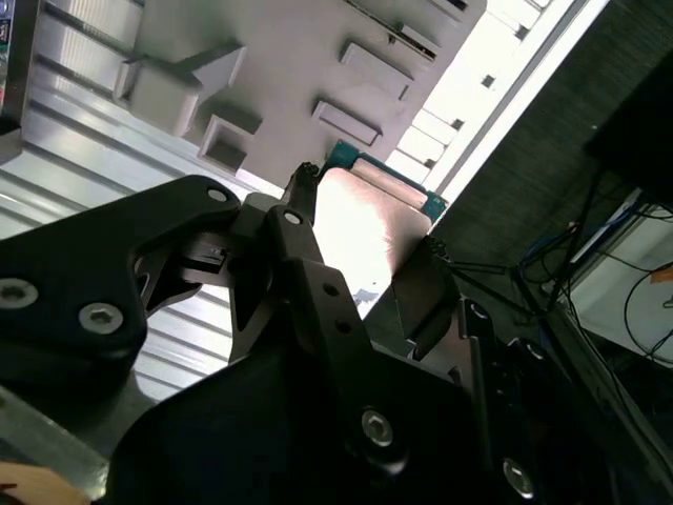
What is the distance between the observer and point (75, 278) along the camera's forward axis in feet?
0.216

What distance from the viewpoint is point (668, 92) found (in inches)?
41.45

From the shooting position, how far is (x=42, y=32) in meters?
0.317

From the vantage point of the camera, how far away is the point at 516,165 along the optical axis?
1.209 meters

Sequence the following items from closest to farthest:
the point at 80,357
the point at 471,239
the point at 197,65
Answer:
1. the point at 80,357
2. the point at 197,65
3. the point at 471,239

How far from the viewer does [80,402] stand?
6.0 centimetres

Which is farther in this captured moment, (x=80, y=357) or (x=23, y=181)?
(x=23, y=181)

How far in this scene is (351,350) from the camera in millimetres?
73

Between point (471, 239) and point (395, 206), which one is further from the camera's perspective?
point (471, 239)

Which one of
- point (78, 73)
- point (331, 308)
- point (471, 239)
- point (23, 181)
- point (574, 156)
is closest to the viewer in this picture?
point (331, 308)

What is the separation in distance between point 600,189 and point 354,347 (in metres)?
1.412

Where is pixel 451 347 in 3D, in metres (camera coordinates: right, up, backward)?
(0.030, -0.025, -0.106)

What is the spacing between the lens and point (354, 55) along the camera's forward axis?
30.6 cm

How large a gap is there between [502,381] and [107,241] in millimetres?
83

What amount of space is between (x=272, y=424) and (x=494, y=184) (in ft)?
4.241

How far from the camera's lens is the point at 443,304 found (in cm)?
12.7

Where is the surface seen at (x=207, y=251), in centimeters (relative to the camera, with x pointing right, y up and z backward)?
(-3.1, 0.0, -10.2)

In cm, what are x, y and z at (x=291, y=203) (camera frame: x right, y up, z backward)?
(-1.2, 1.4, -12.1)

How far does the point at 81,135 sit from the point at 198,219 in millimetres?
340

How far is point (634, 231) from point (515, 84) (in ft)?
3.622

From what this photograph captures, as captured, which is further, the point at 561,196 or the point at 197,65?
the point at 561,196

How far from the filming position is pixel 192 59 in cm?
23.3

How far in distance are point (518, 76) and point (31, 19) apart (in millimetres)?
367
